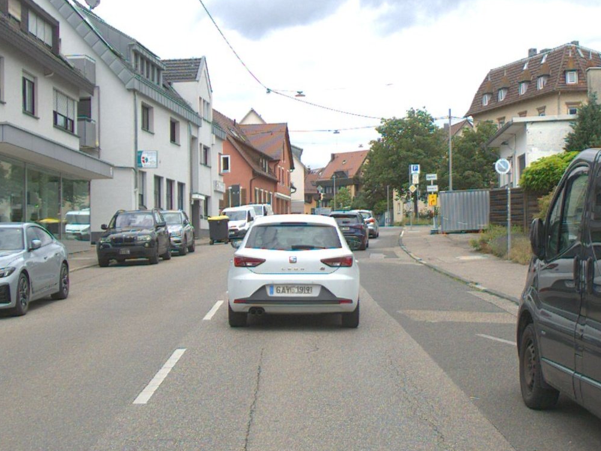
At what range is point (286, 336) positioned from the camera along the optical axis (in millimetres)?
11855

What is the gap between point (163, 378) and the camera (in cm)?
895

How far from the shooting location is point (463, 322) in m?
13.6

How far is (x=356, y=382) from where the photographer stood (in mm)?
8658

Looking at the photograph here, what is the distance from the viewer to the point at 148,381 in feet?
29.0

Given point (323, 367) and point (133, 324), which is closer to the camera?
point (323, 367)

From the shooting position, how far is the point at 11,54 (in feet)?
104

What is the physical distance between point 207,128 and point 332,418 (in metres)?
55.5

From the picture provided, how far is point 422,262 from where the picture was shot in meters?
28.9

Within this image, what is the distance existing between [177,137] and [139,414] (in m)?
48.5

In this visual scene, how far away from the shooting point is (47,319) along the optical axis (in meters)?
14.8

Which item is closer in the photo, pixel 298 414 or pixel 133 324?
pixel 298 414

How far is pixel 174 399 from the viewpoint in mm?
7985

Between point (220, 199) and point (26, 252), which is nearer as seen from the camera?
point (26, 252)

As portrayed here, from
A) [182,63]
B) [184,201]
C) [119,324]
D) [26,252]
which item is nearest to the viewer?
[119,324]

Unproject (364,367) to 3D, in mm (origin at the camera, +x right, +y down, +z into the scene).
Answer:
(622, 1320, 9433)

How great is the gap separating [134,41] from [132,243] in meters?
23.3

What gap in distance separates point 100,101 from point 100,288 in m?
26.3

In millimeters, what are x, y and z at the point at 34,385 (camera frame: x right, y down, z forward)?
(-2395, 1376, 8809)

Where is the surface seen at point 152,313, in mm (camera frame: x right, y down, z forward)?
(-2318, 1309, 15250)

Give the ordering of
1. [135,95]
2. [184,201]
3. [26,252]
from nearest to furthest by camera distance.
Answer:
1. [26,252]
2. [135,95]
3. [184,201]

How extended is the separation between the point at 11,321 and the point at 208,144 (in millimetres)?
47726

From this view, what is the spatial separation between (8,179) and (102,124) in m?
14.9
